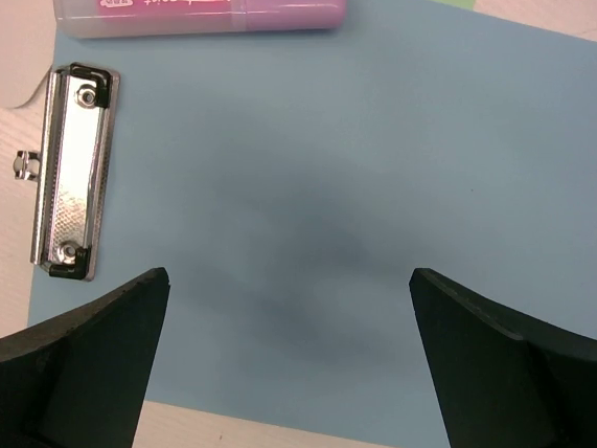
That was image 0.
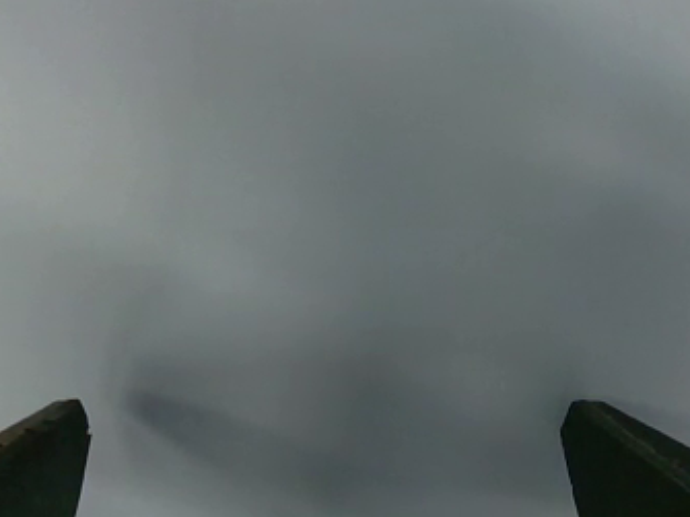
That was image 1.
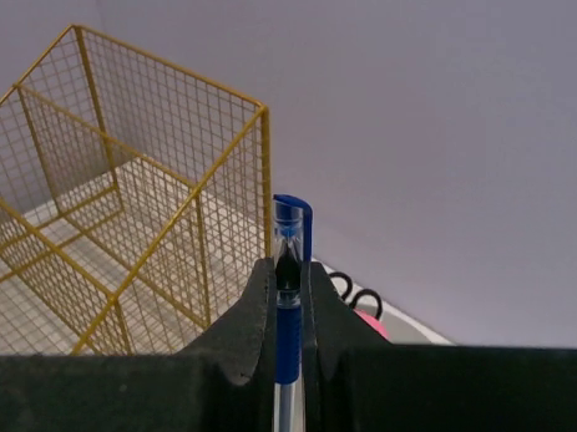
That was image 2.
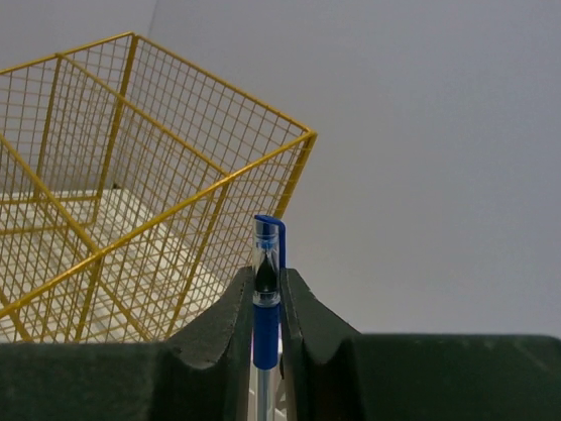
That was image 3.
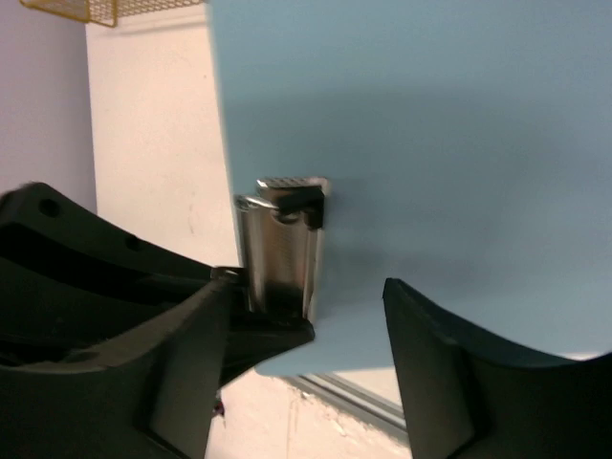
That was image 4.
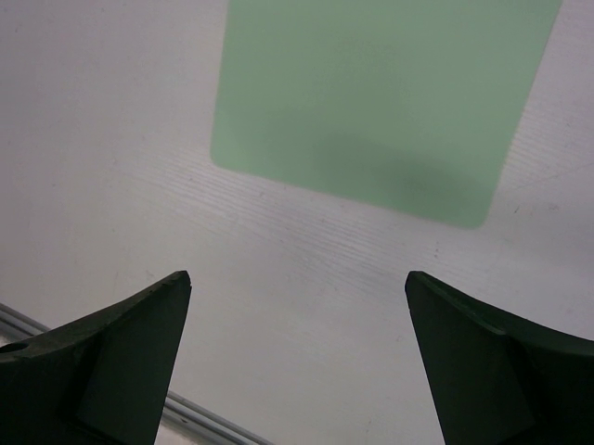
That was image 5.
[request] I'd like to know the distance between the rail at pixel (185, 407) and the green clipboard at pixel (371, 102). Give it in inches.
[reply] 13.3 in.
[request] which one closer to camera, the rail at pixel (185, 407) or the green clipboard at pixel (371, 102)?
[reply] The green clipboard.
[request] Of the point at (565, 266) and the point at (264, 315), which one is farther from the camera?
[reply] The point at (264, 315).
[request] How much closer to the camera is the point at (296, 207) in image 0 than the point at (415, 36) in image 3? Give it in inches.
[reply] 5.4 in.
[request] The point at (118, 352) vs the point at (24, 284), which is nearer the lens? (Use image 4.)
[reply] The point at (118, 352).
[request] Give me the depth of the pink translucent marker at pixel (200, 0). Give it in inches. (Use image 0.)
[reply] 6.4 in.
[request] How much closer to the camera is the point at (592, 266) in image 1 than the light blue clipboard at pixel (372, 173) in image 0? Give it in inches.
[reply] 1.9 in.
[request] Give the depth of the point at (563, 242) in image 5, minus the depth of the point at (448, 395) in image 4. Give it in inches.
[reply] 6.5 in.
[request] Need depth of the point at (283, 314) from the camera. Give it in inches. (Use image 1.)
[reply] 6.0 in.
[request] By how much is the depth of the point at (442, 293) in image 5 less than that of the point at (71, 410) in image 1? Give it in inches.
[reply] 1.1 in.
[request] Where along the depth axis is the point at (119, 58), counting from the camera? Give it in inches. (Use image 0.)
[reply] 7.0 in.
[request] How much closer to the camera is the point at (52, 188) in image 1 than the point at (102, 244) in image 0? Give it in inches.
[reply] 1.7 in.
